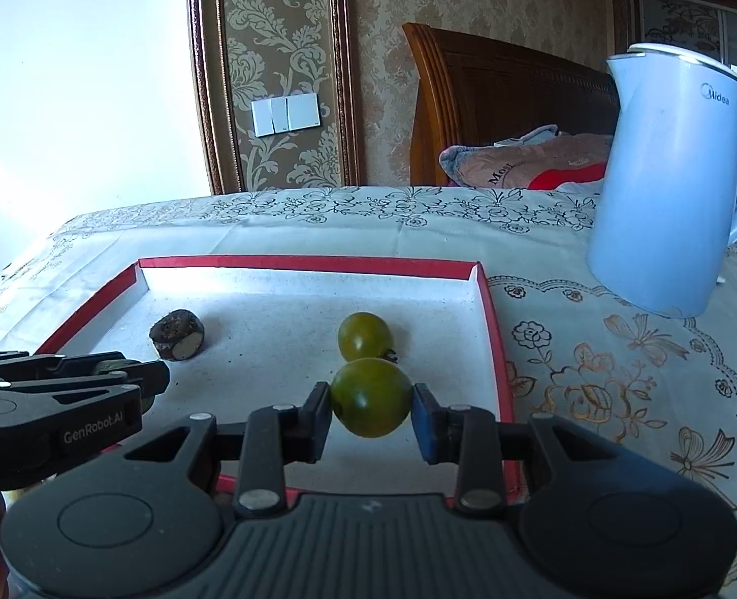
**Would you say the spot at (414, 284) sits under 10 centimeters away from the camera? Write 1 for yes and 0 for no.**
0

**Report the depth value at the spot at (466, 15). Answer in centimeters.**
It's 104.8 centimeters away.

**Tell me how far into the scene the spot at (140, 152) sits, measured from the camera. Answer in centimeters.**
Around 71.6 centimeters.

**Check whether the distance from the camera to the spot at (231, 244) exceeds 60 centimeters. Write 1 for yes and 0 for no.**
0

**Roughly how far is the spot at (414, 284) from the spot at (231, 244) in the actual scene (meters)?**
approx 0.233 meters

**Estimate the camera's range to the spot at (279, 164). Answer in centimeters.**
89.2 centimeters.

